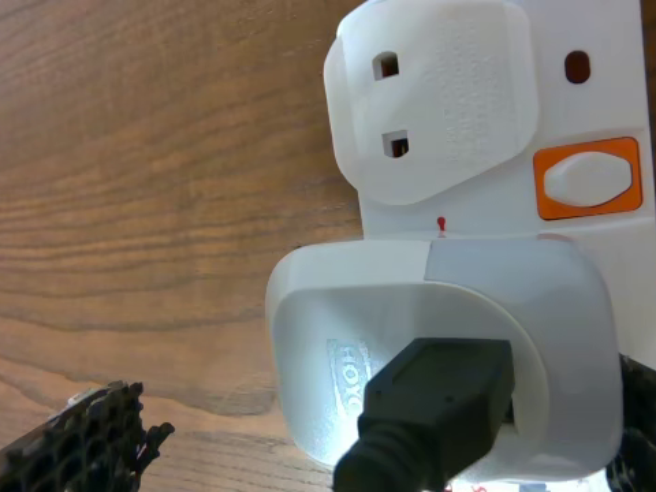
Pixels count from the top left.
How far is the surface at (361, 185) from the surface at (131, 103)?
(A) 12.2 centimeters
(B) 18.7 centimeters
(A) 12.2 centimeters
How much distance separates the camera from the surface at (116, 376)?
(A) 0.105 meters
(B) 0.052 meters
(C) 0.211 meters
(C) 0.211 meters
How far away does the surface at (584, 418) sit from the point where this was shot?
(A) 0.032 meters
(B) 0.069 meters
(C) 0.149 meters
(B) 0.069 meters
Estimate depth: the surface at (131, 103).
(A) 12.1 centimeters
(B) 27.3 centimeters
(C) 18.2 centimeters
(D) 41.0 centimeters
(C) 18.2 centimeters
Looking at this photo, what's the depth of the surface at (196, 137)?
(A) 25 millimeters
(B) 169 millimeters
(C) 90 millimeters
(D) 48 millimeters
(B) 169 millimeters
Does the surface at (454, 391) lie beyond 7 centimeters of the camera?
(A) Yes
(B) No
(B) No
